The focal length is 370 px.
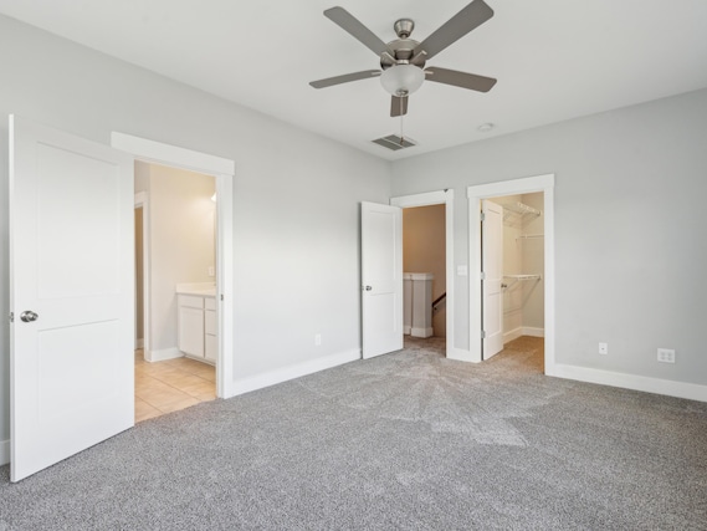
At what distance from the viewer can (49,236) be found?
2294 millimetres

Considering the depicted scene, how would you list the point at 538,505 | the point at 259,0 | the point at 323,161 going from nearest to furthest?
the point at 538,505
the point at 259,0
the point at 323,161

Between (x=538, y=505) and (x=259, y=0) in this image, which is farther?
(x=259, y=0)

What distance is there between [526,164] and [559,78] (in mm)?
1241

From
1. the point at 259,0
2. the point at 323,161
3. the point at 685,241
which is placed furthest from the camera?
the point at 323,161

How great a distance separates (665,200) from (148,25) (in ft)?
14.4

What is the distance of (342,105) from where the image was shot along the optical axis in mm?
3511

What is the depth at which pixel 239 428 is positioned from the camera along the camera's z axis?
109 inches

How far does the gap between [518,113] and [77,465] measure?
4529 millimetres

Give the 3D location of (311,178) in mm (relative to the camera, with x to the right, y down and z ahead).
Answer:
(-480, -989, 4252)

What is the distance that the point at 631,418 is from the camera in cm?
286

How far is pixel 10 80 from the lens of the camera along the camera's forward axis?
233 cm

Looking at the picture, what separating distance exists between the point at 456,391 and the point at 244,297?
221 centimetres

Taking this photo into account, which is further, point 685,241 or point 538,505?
point 685,241

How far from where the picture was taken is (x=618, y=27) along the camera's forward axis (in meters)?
2.36

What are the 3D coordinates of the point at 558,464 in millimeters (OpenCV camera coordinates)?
(1232, 1196, 2217)

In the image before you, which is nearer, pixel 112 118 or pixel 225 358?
pixel 112 118

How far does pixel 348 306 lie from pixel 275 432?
2193 mm

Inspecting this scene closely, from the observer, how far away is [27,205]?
2190 millimetres

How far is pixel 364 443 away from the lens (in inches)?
99.1

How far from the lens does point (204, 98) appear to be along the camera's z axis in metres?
3.28

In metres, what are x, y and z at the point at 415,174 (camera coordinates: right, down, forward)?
(0.86, -1.25, 5.12)

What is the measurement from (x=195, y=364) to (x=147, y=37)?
3.44 meters
